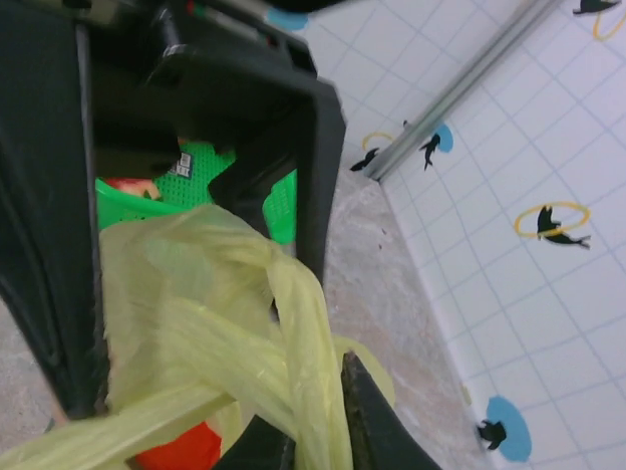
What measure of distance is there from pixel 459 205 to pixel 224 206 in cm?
65.7

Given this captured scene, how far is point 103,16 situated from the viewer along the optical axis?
92 mm

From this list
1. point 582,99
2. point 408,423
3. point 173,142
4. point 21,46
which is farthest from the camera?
point 582,99

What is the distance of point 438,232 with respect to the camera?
0.762m

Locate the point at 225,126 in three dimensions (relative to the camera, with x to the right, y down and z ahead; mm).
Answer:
(-31, -38, 138)

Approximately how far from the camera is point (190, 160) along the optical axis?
0.564 metres

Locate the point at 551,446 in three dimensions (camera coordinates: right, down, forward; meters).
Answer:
(0.322, 0.285, 0.522)

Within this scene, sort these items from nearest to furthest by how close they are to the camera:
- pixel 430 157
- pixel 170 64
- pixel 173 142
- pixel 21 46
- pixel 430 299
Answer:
pixel 21 46, pixel 170 64, pixel 173 142, pixel 430 299, pixel 430 157

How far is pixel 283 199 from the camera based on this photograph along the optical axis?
51.2cm

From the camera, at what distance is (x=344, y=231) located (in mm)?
690

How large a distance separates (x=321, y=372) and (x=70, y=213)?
0.190 feet

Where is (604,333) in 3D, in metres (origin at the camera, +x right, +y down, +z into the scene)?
(0.380, 0.129, 0.503)

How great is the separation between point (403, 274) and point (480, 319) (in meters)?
0.148

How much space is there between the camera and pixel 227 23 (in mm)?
112

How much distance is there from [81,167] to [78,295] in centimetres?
2.5

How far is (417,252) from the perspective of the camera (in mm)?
796

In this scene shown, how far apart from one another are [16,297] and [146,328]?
0.034 m

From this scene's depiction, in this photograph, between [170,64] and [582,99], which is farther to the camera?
[582,99]

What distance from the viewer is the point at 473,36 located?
0.710m

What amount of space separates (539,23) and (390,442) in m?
0.834

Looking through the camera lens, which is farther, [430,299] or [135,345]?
[430,299]

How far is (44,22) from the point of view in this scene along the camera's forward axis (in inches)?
2.82

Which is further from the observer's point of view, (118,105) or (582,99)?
(582,99)
